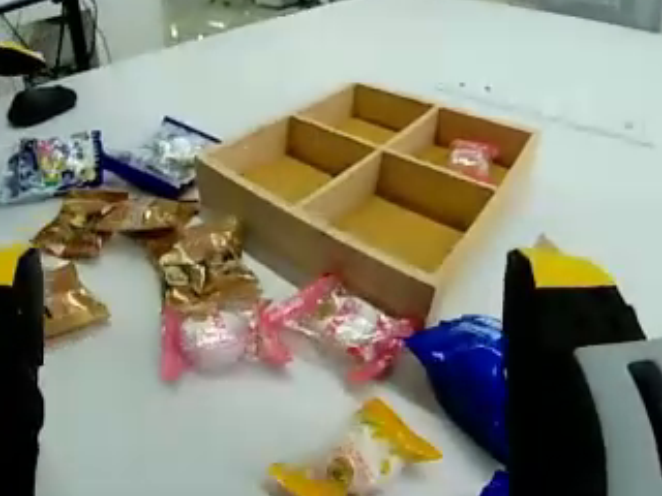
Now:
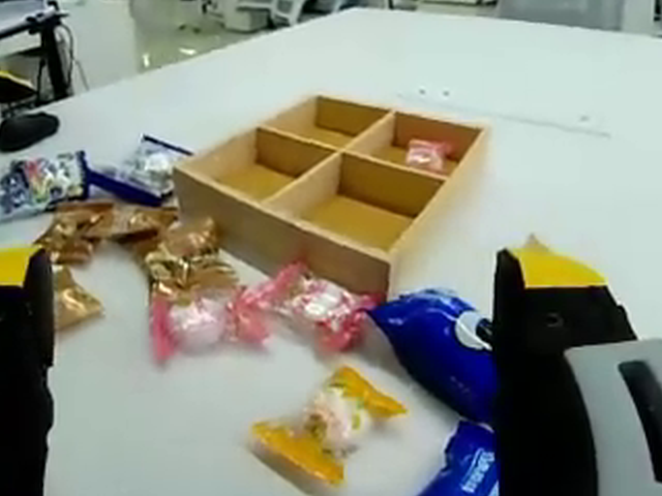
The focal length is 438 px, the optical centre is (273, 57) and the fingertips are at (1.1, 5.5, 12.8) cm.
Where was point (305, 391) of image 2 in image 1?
[331, 426]
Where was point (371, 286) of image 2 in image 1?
[410, 309]
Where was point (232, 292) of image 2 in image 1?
[254, 305]
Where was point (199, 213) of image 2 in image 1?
[222, 211]
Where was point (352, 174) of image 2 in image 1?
[392, 175]
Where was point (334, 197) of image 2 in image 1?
[372, 200]
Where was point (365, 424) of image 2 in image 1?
[394, 469]
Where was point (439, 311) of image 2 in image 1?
[487, 347]
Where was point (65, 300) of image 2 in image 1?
[68, 302]
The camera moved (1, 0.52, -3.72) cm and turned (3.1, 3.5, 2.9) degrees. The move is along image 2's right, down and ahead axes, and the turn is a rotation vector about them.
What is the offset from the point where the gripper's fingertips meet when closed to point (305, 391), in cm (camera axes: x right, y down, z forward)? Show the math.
Same point in image 1: (331, 426)
Lens distortion: too large to triangulate
Depth ≈ 18.3 cm
Right of the camera ≈ 1.7 cm
Down from the camera ≈ 17.9 cm
Offset = (right, down, depth) − fingertips = (1.7, 17.9, 18.3) − (1.1, 5.5, 12.8) = (0.6, 12.4, 5.5) cm
Between the fingers? no
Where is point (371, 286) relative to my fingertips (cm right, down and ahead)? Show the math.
Same point in image 1: (410, 309)
Lens distortion: too large to triangulate
Depth ≈ 23.7 cm
Right of the camera ≈ 6.0 cm
Down from the camera ≈ 14.0 cm
Offset = (right, down, depth) − fingertips = (6.0, 14.0, 23.7) − (1.1, 5.5, 12.8) = (4.9, 8.5, 10.9) cm
Between the fingers? no
